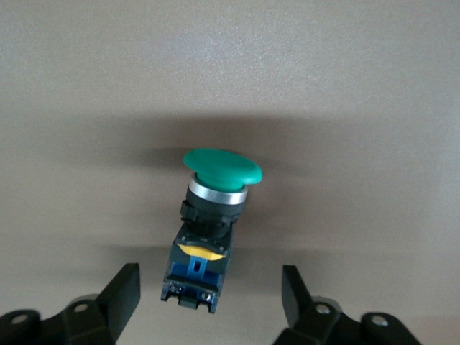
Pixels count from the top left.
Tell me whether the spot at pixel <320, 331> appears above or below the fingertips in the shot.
Below
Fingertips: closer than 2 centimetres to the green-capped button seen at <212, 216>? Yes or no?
No
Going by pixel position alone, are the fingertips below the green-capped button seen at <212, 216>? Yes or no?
Yes
